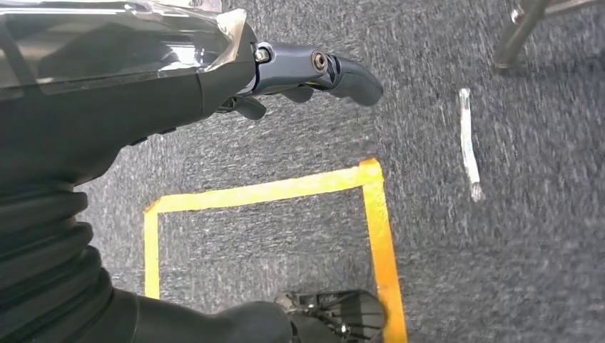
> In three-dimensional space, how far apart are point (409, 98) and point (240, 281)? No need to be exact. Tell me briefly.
Around 462 mm, point to point.
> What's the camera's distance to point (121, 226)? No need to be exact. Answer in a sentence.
I'd say 666 mm.
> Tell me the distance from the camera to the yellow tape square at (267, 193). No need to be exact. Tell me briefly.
Close to 596 mm.
